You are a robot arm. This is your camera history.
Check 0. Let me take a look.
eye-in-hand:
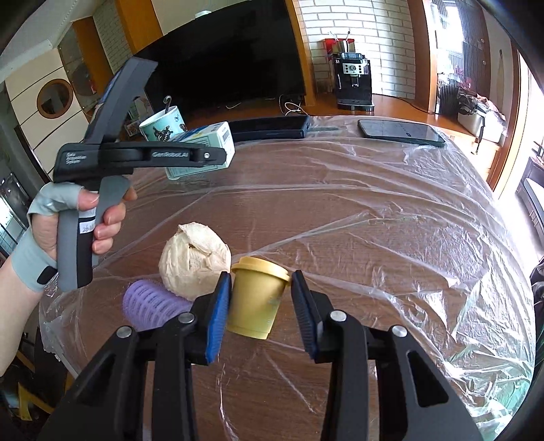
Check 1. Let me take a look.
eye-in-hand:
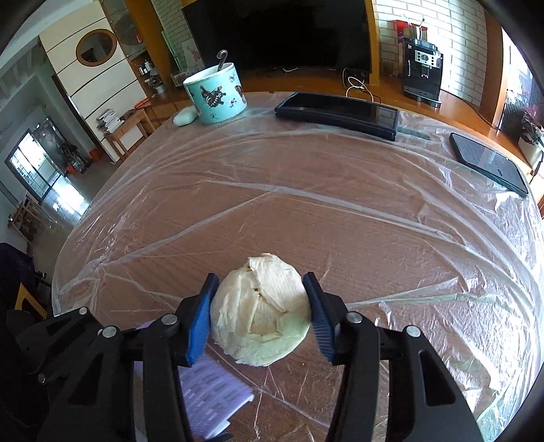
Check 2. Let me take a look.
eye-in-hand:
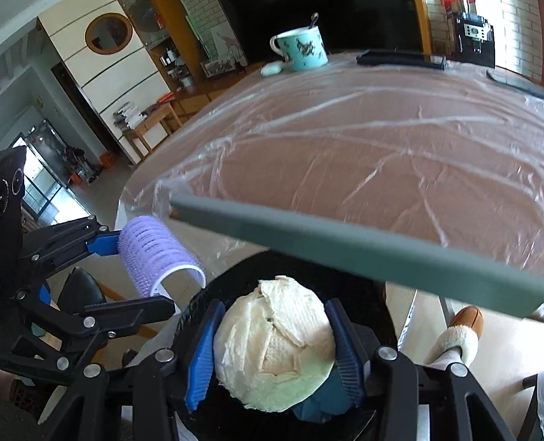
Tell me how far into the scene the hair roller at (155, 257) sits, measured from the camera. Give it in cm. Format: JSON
{"value_cm": 13.3}
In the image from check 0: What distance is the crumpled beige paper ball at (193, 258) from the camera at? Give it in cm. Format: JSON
{"value_cm": 13.7}
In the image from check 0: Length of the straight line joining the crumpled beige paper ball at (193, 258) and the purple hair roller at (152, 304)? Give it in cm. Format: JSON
{"value_cm": 4.4}
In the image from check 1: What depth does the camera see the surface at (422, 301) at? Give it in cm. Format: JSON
{"value_cm": 10.2}
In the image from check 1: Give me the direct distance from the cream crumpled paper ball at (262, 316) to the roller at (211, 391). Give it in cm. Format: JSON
{"value_cm": 4.5}
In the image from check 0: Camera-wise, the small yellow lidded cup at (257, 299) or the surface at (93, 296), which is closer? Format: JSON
{"value": "small yellow lidded cup at (257, 299)"}
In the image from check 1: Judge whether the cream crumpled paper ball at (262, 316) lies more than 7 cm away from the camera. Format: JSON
{"value": true}
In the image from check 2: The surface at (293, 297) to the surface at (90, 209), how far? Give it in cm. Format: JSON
{"value_cm": 337.8}
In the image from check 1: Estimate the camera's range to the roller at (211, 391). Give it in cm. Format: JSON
{"value_cm": 7.2}
